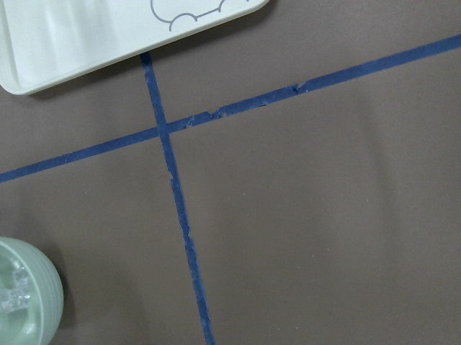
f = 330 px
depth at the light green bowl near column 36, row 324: 34.3 cm
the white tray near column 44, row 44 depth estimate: 35.3 cm
